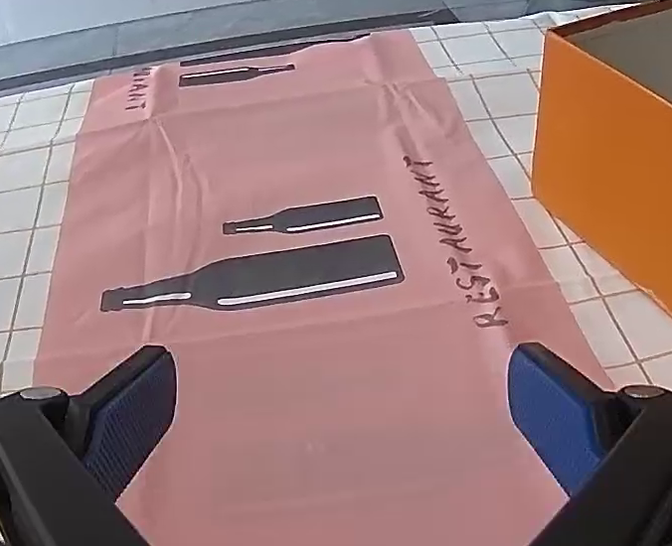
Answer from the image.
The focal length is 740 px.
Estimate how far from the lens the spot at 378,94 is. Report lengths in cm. 57 centimeters
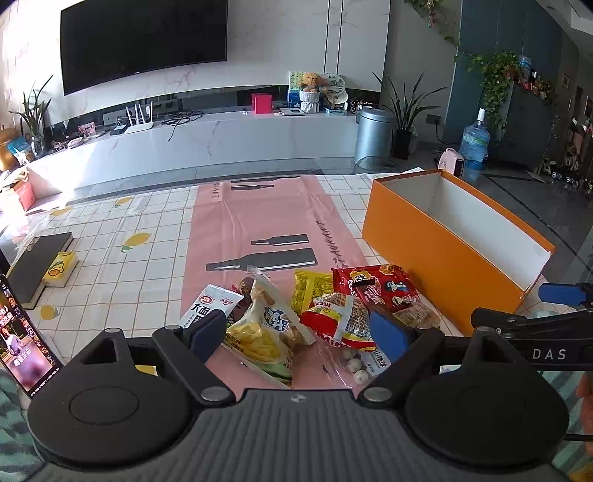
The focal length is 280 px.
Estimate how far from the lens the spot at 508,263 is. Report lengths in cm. 42 centimeters
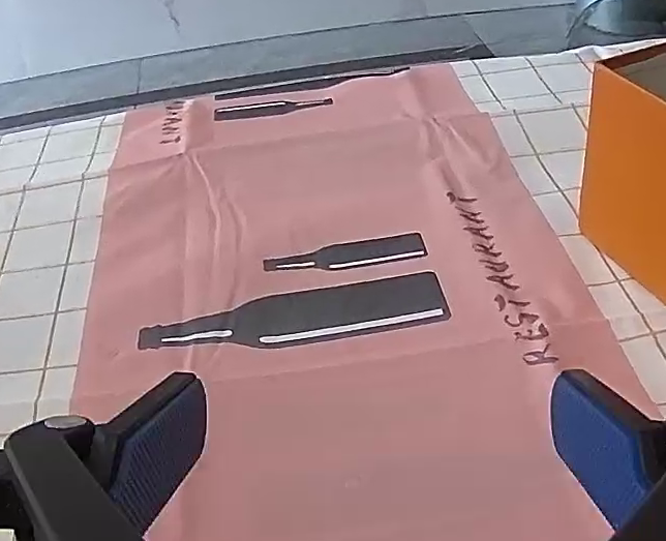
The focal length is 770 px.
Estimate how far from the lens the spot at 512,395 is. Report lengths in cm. 38 centimeters
